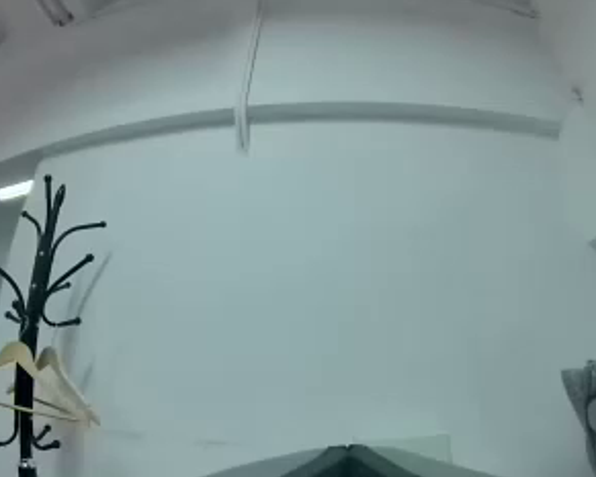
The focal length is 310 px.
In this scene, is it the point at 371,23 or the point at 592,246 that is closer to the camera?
the point at 592,246

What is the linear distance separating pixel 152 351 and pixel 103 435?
32.5 centimetres

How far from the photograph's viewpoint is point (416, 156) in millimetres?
1025

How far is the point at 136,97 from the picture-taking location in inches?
49.66

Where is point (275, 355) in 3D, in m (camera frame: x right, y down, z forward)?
(-0.068, 0.321, 0.818)

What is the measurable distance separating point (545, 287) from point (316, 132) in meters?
0.942

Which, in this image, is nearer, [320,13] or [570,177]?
[570,177]

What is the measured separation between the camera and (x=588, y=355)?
674mm

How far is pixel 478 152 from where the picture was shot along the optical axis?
39.67 inches

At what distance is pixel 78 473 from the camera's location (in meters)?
0.738

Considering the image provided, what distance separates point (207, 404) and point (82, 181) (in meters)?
1.026

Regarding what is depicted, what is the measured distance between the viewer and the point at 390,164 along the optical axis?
3.352ft

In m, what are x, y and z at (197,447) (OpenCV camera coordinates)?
(-0.300, 0.571, 0.739)

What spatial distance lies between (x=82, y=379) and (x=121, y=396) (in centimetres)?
17.0

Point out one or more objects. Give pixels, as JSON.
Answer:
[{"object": "black coat stand", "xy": [29, 357]}]

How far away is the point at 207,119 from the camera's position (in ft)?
3.844

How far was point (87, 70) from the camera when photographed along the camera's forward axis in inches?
57.49

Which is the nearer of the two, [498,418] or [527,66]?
[498,418]
